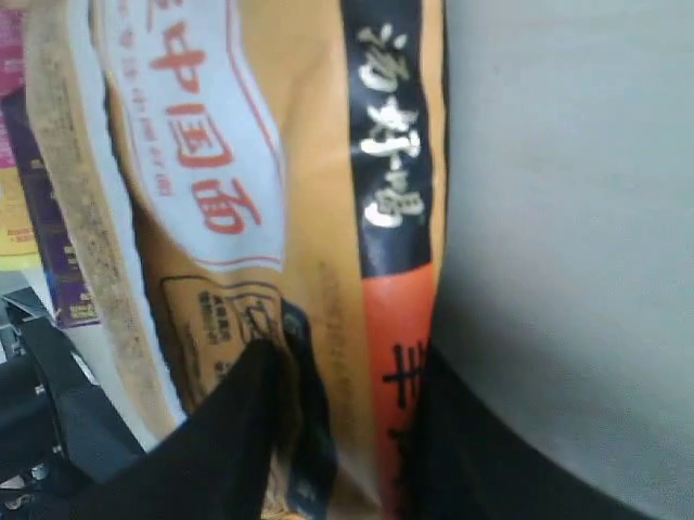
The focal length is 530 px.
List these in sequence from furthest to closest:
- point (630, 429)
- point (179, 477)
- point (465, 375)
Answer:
point (465, 375) → point (630, 429) → point (179, 477)

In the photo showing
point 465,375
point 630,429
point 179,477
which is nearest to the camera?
point 179,477

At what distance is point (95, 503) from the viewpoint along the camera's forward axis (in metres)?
0.06

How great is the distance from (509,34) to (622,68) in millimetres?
18

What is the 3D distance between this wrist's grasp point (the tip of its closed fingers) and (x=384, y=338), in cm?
4.1

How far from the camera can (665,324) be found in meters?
0.08

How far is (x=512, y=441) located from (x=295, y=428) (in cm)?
4.1

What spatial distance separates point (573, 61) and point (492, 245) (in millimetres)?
34

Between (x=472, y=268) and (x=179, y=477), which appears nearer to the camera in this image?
(x=179, y=477)

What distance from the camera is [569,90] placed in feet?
0.26

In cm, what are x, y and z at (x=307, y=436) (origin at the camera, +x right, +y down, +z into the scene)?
(-0.7, 3.7, 9.8)

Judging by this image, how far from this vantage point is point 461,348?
11.0 cm

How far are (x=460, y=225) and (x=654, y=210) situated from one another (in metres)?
0.03

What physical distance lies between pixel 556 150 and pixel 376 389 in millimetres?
47

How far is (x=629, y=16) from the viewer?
0.07m

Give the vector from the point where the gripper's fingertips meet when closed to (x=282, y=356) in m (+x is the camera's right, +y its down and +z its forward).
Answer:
(-0.011, -0.010, -0.021)

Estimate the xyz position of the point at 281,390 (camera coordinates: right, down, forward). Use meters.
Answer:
(-0.012, 0.030, 0.104)

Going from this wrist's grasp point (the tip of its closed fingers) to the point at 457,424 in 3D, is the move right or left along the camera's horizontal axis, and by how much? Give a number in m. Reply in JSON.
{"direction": "right", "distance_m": 0.018}

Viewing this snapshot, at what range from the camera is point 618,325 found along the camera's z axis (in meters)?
0.08

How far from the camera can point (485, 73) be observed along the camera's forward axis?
0.09 meters

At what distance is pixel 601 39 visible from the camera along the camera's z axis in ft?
0.24

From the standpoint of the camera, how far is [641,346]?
0.269ft

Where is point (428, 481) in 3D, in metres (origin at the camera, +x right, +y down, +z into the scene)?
(0.014, 0.041, 0.089)

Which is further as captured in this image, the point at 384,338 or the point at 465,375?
the point at 465,375

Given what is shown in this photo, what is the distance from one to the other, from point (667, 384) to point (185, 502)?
0.07m

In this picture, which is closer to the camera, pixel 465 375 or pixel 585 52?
pixel 585 52
